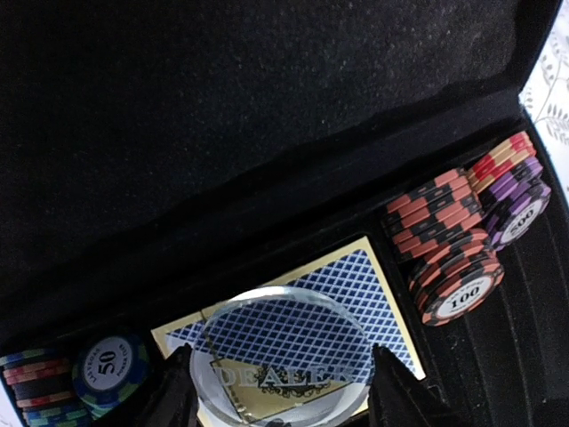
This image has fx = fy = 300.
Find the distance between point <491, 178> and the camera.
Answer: 3.9 inches
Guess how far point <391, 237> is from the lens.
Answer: 4.1 inches
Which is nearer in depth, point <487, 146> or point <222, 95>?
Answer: point <222, 95>
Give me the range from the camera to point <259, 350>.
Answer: 3.8 inches
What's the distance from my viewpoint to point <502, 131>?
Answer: 4.0 inches
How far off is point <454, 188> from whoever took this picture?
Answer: 3.5 inches
